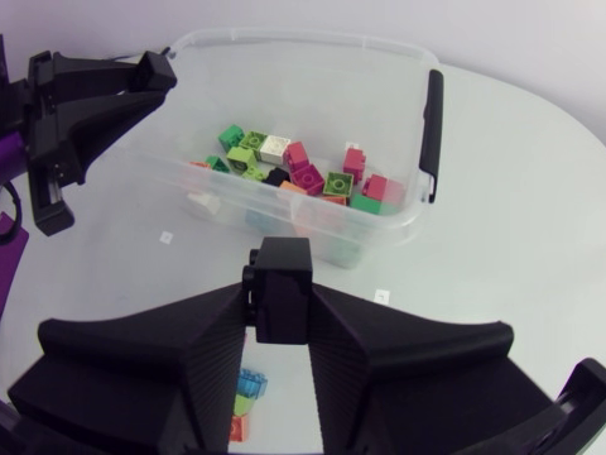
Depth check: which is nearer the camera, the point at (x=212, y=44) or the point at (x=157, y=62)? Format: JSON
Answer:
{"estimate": "point at (x=157, y=62)"}
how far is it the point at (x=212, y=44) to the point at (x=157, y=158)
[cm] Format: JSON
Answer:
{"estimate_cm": 17.9}
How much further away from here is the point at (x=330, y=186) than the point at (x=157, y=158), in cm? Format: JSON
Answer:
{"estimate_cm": 16.6}
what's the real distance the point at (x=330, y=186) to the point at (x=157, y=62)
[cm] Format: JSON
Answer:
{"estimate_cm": 24.0}
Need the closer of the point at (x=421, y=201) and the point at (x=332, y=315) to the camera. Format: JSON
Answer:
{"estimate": "point at (x=332, y=315)"}
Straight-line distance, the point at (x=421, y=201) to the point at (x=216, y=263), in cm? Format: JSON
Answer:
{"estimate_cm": 25.7}
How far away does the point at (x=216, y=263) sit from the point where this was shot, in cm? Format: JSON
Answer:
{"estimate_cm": 33.4}
